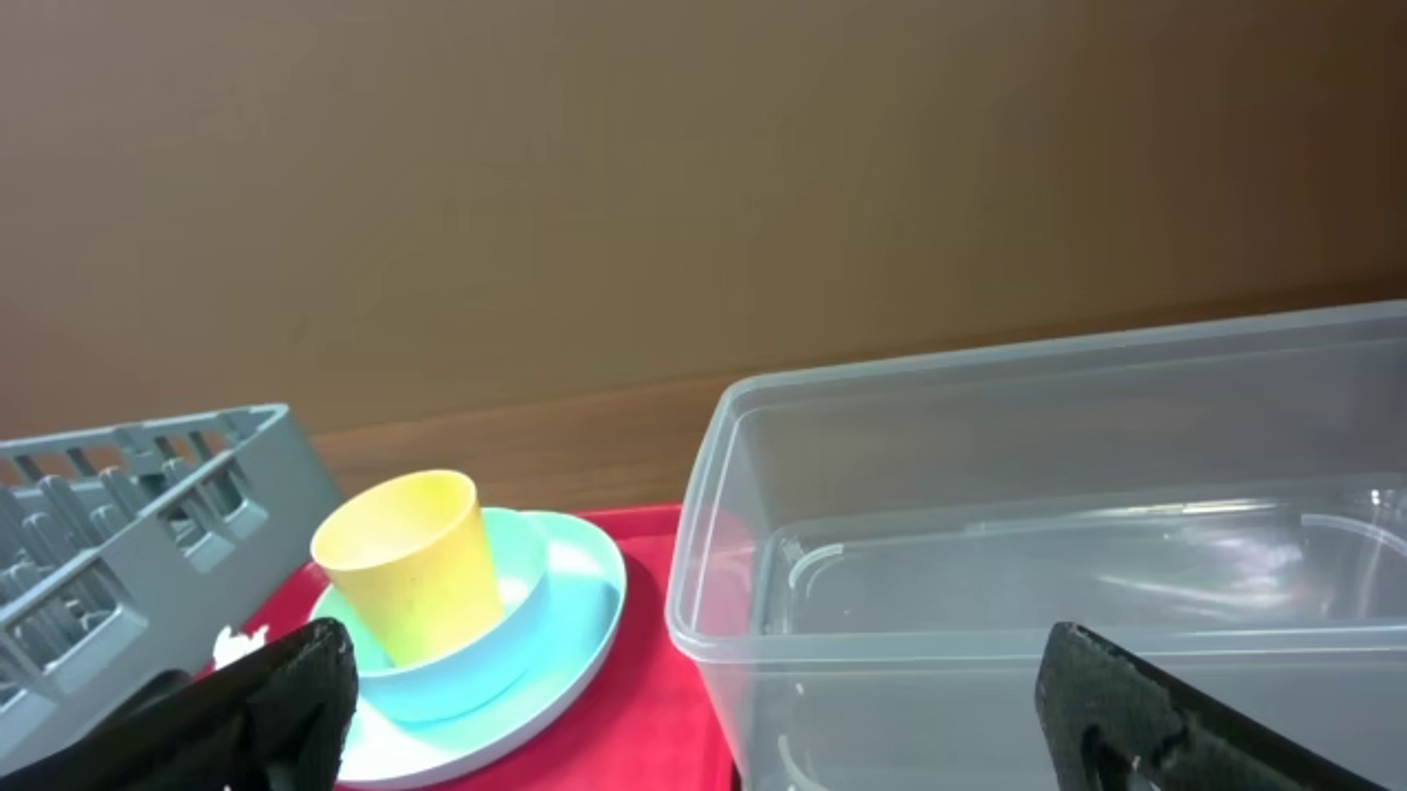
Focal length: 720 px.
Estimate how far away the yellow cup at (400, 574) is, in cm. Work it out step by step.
Physical span ≈ 6.4 cm
Edge pixels: (347, 601), (485, 532)
Span in the image = √((485 - 347)² + (601 - 532)²) = 154 px
Distance = focal length · physical span / span in the image = 720 · 6.4 / 154 = 29.9 cm
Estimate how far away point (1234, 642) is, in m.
0.177
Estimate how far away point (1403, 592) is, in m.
0.291
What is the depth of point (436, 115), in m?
0.556
